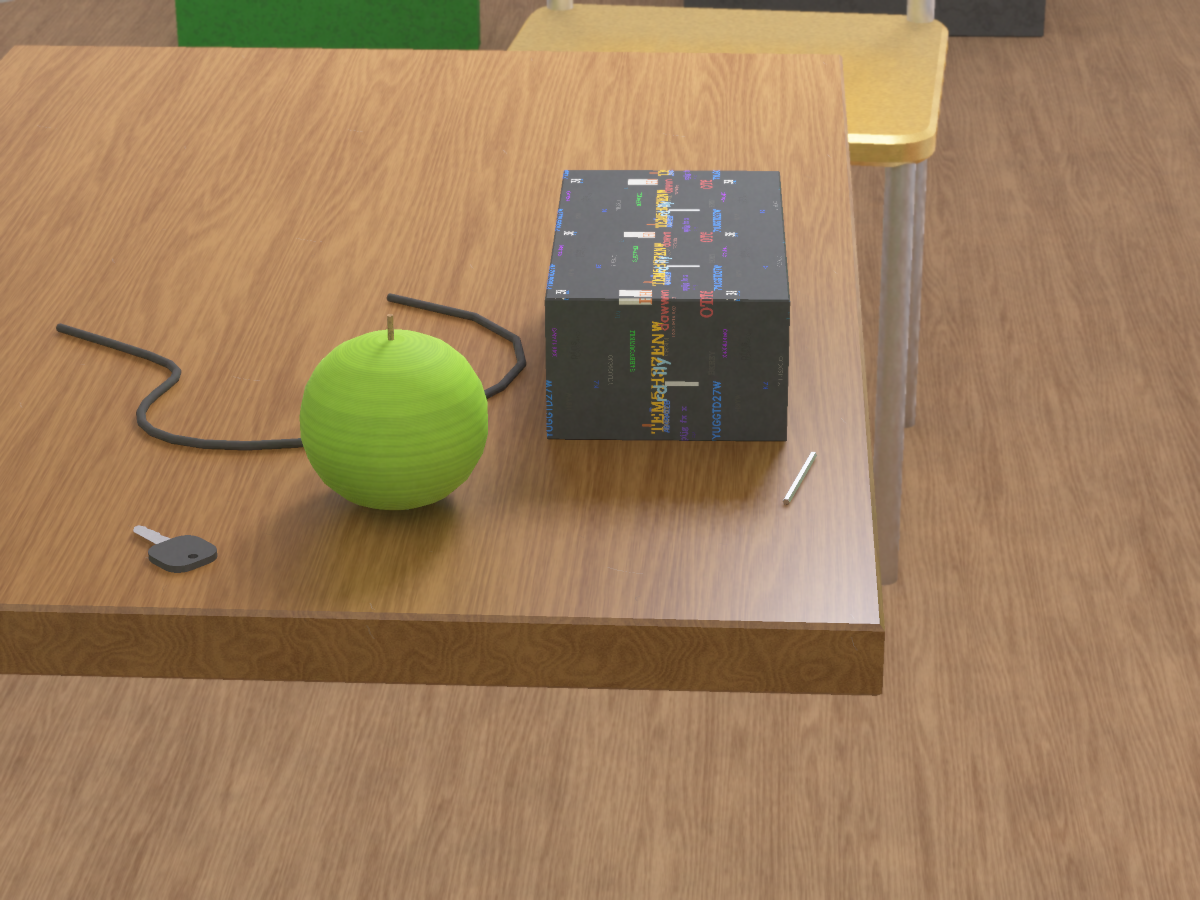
The box at (668, 307) is it farther from camera than the spot at pixel (969, 474)?
A: No B: Yes
Answer: A: No
The key at (176, 550) is it farther from camera than the spot at pixel (869, 173)?
A: Yes B: No
Answer: B: No
The spot at pixel (659, 94) is it farther from camera than the spot at pixel (701, 220)?
A: No B: Yes
Answer: B: Yes
Based on this photo, what's the distance between the box at (668, 307) and the key at (176, 550)?
A: 86.1cm B: 44.0cm C: 22.5cm D: 11.5cm
Answer: C: 22.5cm
Estimate how far from the lens the spot at pixel (774, 321) is.
A: 50.5cm B: 110.1cm
Answer: B: 110.1cm
Need depth of the spot at pixel (754, 294) from the camera.
A: 110.3cm B: 67.6cm C: 25.4cm D: 41.4cm
Answer: A: 110.3cm
